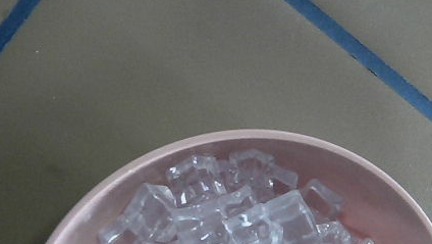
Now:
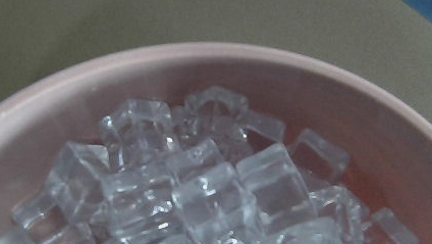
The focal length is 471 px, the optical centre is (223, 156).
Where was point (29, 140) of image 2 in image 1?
[126, 184]
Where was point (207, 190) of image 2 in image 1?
[246, 222]
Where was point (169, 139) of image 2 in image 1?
[218, 184]
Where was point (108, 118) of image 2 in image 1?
[174, 168]
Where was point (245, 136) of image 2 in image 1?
[271, 184]
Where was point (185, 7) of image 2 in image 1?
[223, 82]
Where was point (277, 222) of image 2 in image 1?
out of view
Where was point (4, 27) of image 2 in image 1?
[87, 91]
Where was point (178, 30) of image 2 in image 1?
[217, 98]
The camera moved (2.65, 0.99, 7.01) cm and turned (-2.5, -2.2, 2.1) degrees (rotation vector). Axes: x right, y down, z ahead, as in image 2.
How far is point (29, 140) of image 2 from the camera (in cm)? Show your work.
In image 1: (126, 184)
Lens distortion: small
Without the rotation = (126, 184) rotated by (2.5, 2.2, -2.1) degrees = (146, 166)
Disparity in x = 146 - 29 = 117 px
Pixels from centre = 146 - 223 = -77 px
Depth = (focal length · move right - pixels from centre · move ahead) / disparity = (471 · 2.65 - (-77) · 7.01) / 117 = (1248.15 - (-539.77)) / 117 = 1787.92 / 117 = 15.3 cm
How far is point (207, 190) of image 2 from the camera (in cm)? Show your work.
In image 1: (246, 222)
Lens distortion: small
Without the rotation = (246, 222) rotated by (2.5, 2.2, -2.1) degrees = (266, 200)
Disparity in x = 266 - 207 = 59 px
Pixels from centre = 266 - 223 = 43 px
Depth = (focal length · move right - pixels from centre · move ahead) / disparity = (471 · 2.65 - 43 · 7.01) / 59 = (1248.15 - 301.43) / 59 = 946.72 / 59 = 16.0 cm
